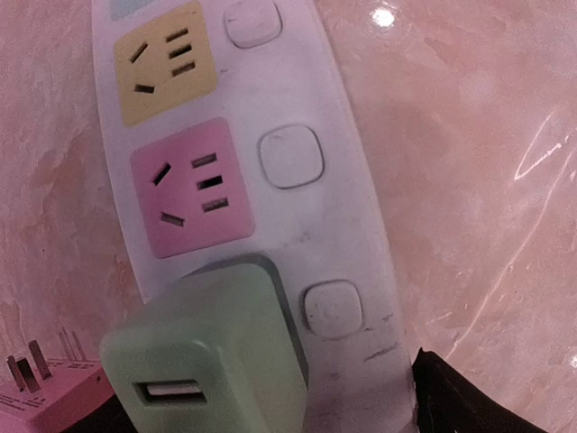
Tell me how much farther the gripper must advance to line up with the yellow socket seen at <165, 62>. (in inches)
~1.3 inches

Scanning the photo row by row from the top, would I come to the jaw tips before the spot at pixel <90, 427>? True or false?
True

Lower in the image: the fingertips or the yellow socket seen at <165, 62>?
The fingertips

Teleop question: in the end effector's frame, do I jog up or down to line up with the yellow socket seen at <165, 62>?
Up

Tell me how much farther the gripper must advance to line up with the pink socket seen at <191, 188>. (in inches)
~0.7 inches

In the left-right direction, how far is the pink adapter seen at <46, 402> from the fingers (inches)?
4.1 inches left

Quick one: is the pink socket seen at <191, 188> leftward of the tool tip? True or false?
True

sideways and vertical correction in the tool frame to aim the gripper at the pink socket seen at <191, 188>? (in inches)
1.1 inches left, then 2.2 inches up

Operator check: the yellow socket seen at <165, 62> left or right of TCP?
Left

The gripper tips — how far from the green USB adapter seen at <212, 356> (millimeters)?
~56 millimeters

